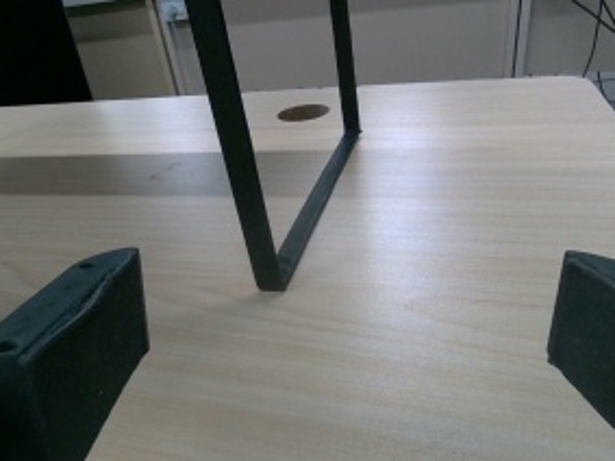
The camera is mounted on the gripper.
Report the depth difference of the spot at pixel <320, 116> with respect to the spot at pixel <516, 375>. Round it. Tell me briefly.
9 in farther.
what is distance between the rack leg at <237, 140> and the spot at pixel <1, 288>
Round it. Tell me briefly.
5 in or so.
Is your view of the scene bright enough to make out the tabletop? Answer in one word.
Yes
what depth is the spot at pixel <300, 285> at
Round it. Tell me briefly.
7 in or so.
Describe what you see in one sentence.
A black metal frame stands on a light wood-grain table with a round hole in it, and two dark gripper fingers show at the left and right edges.
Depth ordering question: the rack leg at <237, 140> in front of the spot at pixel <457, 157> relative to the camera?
Yes
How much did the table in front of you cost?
I can't tell the table's price from this photo.
